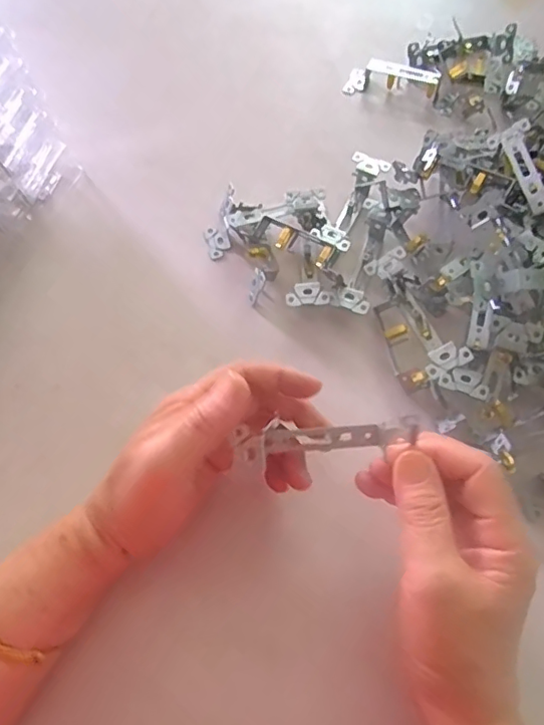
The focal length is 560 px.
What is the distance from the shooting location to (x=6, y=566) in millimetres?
316

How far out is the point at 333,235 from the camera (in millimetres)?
444

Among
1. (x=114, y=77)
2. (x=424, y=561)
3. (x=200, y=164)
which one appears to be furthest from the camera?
(x=114, y=77)

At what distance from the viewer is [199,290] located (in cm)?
45.9

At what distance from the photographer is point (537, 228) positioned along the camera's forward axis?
42.5 centimetres

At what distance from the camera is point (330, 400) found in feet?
1.348

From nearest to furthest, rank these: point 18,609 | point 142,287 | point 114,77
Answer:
point 18,609, point 142,287, point 114,77

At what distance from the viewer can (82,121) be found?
548 millimetres

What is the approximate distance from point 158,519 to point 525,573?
0.191 meters

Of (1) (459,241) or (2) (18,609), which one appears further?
(1) (459,241)

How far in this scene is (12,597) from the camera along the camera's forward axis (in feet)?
0.994

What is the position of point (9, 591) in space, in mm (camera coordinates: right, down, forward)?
(-143, 125, 305)

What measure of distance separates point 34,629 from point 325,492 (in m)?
0.190

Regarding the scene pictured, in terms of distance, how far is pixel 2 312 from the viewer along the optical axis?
0.460 m

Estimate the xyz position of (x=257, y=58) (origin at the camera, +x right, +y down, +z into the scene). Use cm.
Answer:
(-1.5, -31.7, 58.3)

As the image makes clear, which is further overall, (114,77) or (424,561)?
(114,77)

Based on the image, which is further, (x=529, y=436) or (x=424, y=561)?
(x=529, y=436)

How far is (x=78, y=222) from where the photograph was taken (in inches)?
19.51

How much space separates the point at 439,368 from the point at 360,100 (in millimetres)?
304

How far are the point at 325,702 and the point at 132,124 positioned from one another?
508mm

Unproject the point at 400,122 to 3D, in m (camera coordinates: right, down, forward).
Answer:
(0.123, -0.229, 0.532)

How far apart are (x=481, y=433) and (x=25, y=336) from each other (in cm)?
35.4

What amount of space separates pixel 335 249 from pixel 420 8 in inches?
14.22
